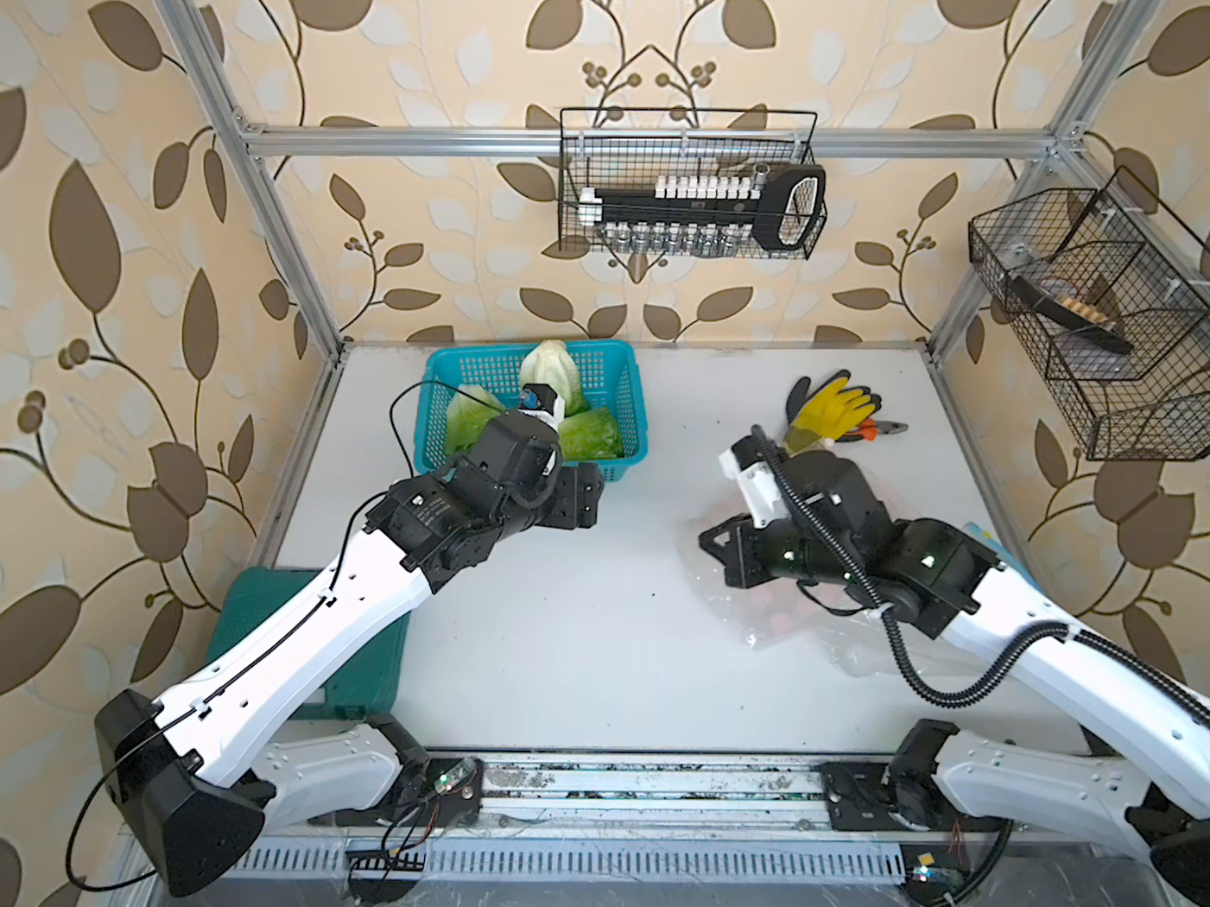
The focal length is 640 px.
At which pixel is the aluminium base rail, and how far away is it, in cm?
(649, 822), 74.7 cm
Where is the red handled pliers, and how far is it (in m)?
(868, 429), 1.078 m
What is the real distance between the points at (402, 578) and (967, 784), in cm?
56.1
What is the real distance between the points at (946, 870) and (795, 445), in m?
0.576
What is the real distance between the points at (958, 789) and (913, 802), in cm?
6.4
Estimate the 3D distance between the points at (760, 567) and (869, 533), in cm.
12.7
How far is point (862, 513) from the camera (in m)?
0.531
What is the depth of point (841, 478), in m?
0.525
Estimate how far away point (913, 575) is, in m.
0.488
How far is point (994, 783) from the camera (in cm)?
57.5
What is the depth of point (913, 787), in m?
0.650
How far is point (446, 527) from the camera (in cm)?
48.8
